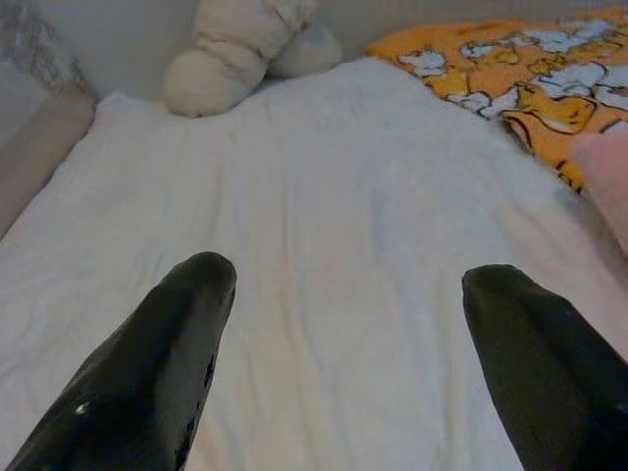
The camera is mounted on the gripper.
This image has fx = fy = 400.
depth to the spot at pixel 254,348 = 38.0 cm
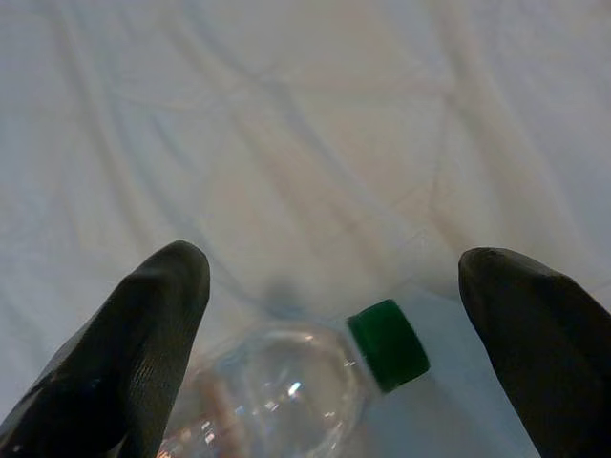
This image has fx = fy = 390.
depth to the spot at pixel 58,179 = 24.7 cm
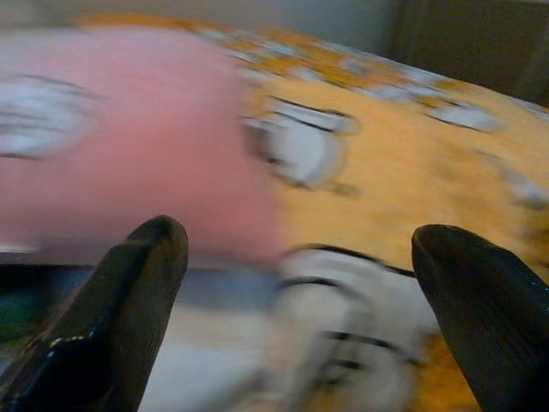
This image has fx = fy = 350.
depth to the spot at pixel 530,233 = 39.7 cm
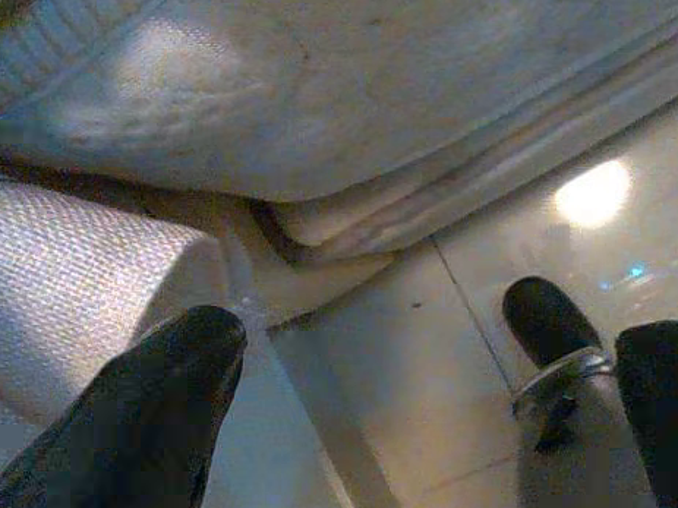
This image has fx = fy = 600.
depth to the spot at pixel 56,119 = 14.5 cm
